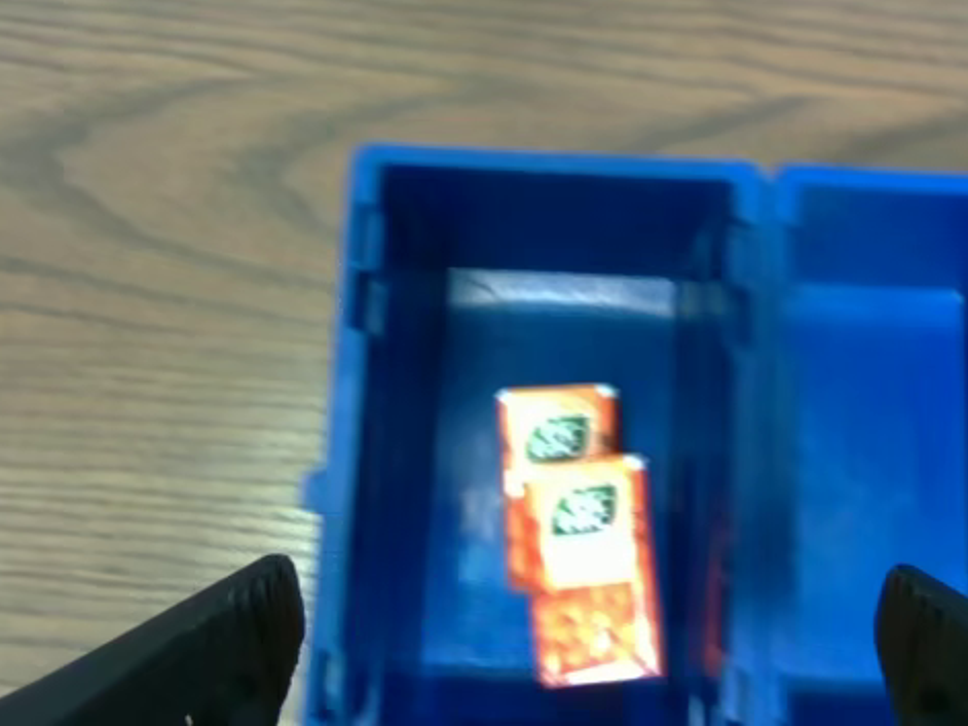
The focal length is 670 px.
Which horizontal direction does the blue three-compartment tray at (921, 356) take toward the orange box at (597, 599) in this image, right or left?
Answer: left
Answer down or up: on screen, which way is the orange box at (597, 599) from the blue three-compartment tray at (921, 356)?
Answer: down
